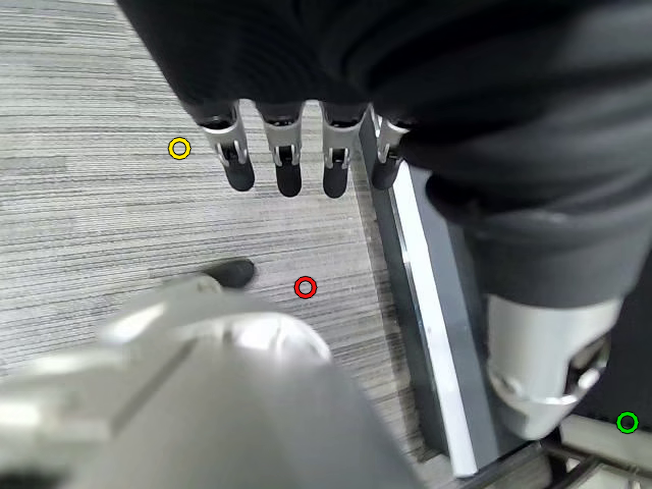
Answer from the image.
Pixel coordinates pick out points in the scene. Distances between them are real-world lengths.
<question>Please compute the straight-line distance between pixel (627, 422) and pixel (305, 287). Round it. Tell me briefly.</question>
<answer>About 66 cm apart.</answer>
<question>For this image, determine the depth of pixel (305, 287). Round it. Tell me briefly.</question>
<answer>67 cm.</answer>
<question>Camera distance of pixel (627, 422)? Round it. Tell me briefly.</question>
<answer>59 cm, roughly.</answer>
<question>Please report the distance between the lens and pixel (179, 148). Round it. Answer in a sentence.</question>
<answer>I'd estimate 62 cm.</answer>
